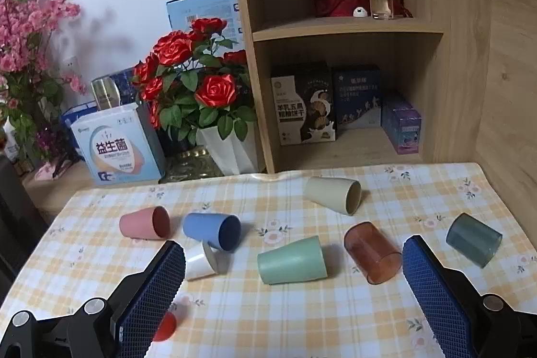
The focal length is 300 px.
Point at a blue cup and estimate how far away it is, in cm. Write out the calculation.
Position in the image: (222, 231)
Edge pixels: (209, 244), (214, 213)
Span in pixels = √((214 − 209)² + (244 − 213)²) = 31 px
Real span ≈ 5.8 cm
Distance = focal length × real span ÷ span in pixels = 300 × 5.8 ÷ 31 = 56.1 cm
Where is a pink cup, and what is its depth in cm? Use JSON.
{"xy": [150, 223], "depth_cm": 54.4}
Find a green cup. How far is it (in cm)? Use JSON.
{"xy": [299, 261], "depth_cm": 44.0}
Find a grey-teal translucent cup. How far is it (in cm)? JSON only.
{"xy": [472, 237], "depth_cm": 42.7}
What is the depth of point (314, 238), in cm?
45.8
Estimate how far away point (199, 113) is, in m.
0.609
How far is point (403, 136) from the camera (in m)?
0.774
